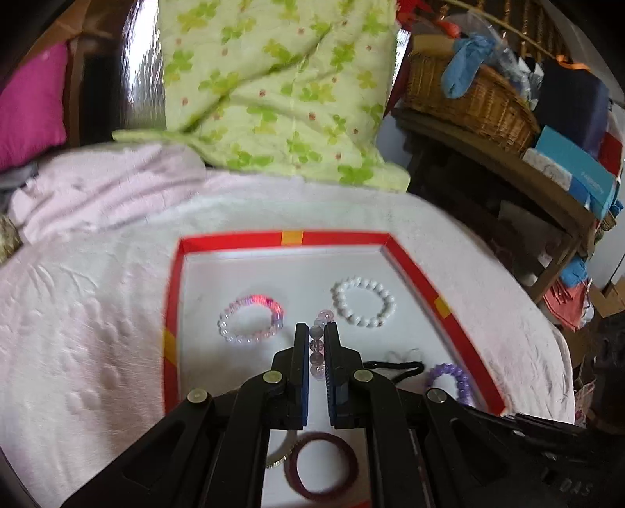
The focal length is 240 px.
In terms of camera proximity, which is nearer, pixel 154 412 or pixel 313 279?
pixel 154 412

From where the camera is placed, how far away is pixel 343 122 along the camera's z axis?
636 millimetres

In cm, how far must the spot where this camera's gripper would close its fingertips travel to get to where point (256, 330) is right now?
8.0

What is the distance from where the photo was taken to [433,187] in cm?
94.0

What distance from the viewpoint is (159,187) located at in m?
0.315

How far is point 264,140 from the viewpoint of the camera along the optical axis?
0.560m

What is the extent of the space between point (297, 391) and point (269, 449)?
0.306ft

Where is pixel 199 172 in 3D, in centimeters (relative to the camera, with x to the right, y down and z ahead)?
(-20.8, -17.6, 38.3)

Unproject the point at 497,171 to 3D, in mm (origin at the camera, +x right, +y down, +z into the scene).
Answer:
(485, -251, 447)

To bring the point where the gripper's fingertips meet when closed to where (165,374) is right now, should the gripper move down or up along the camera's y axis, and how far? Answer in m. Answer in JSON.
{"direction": "down", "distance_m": 0.035}

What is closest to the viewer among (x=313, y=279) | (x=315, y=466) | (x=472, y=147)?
(x=315, y=466)

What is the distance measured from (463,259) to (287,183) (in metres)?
0.380

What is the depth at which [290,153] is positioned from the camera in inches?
22.56

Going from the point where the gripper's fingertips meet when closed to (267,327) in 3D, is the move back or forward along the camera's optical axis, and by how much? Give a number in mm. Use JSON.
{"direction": "forward", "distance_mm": 67}

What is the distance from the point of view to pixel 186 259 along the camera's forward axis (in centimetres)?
23.3

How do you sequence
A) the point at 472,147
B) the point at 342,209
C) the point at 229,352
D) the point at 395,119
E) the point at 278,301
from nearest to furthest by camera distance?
the point at 229,352 < the point at 278,301 < the point at 342,209 < the point at 472,147 < the point at 395,119

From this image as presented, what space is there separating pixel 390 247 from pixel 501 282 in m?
0.299

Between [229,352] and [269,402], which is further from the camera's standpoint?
[229,352]

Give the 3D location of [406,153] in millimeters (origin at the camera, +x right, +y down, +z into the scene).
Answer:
(425, -515, 933)

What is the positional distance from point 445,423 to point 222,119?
746 millimetres

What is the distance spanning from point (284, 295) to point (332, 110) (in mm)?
642

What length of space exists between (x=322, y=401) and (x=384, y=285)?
0.521 feet

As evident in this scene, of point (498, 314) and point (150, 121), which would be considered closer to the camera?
point (498, 314)

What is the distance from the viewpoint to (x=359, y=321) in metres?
0.221

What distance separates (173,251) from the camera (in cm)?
25.6

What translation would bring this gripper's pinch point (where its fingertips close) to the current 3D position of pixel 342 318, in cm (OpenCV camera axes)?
(2.9, 1.3, 9.2)

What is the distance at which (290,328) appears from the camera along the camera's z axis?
20.3 cm
